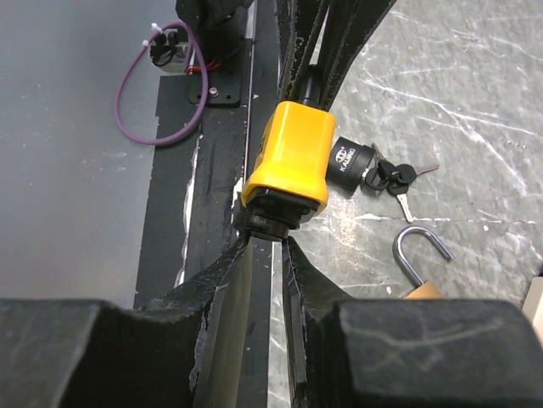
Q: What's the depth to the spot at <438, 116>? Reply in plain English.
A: Estimated at 0.444m.
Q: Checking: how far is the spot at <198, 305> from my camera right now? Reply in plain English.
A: Somewhere near 0.075m.
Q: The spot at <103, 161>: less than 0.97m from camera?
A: Yes
